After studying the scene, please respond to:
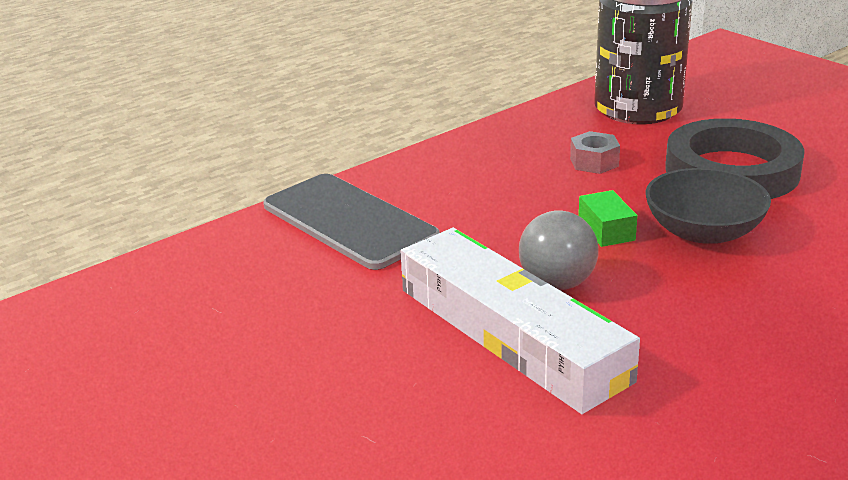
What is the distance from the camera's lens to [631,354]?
66.5cm

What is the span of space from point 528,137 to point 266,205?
0.854ft

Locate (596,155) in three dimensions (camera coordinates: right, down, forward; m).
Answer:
(0.148, -0.072, 0.924)

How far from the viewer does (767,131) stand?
0.937 meters

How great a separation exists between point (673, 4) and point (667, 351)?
38.3cm

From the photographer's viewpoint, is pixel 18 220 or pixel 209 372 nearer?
pixel 209 372

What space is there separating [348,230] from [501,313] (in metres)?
0.197

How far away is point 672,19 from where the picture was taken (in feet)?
3.155

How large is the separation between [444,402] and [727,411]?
0.566 feet

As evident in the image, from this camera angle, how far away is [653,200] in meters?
0.845

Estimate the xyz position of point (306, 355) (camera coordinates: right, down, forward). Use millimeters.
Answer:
(-78, 77, 721)

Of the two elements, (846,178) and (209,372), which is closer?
(209,372)

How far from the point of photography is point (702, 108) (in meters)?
1.042

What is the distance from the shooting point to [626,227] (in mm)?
825

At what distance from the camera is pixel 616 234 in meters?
0.825

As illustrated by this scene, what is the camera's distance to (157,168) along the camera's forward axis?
2512mm

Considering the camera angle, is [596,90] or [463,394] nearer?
[463,394]
